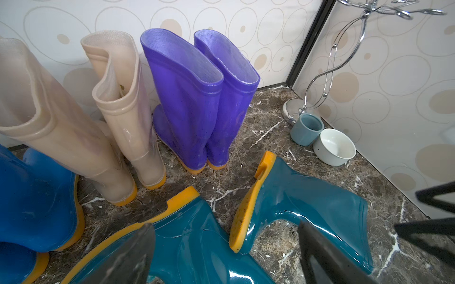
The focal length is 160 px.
1. How far from the camera would you say the teal boot near [288, 195] is?
36.2 cm
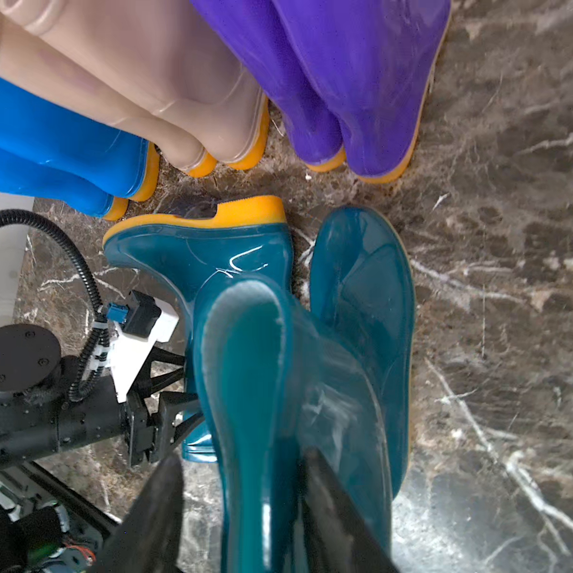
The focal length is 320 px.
2. How far from the camera would you say the teal boot near [196, 253] is?
35.8 cm
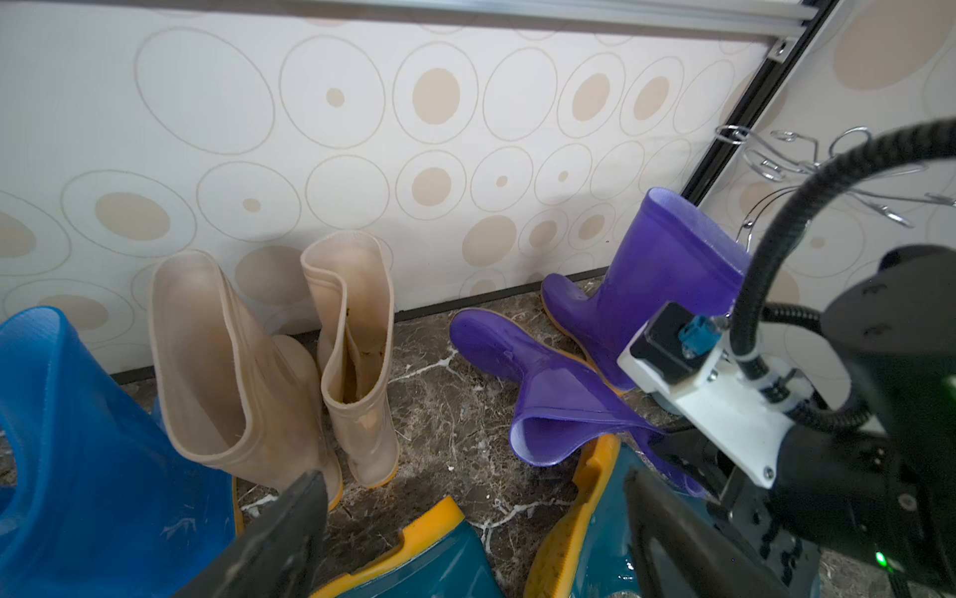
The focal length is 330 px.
3. How far from the camera would you say the purple boot near [678, 260] is?
38.0 cm
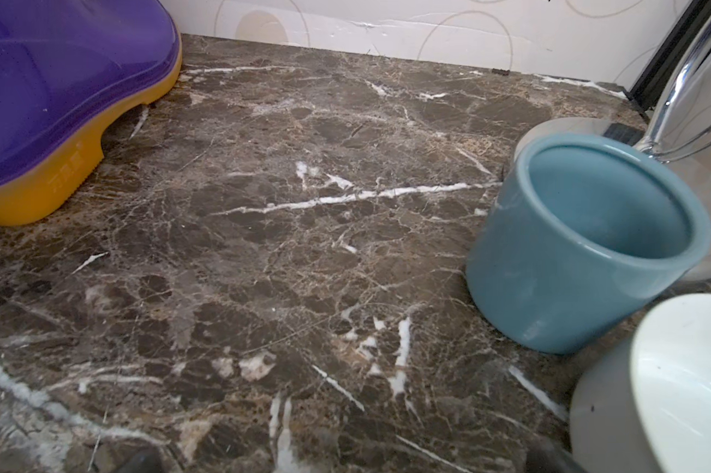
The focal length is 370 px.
4. How far from the camera would you say the grey-blue cup is?
18.4 cm
